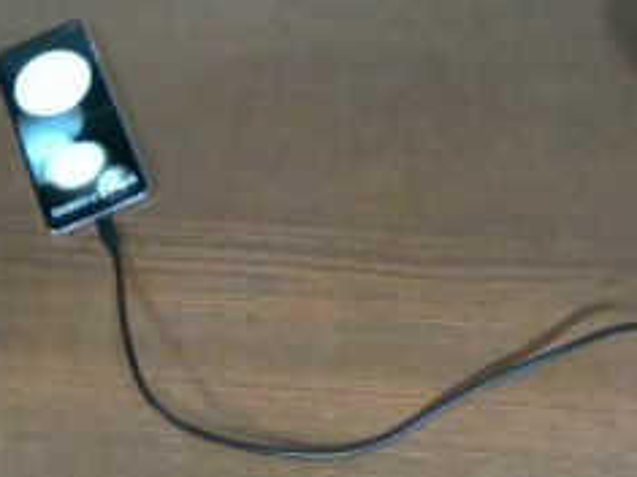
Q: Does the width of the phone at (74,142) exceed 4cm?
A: yep
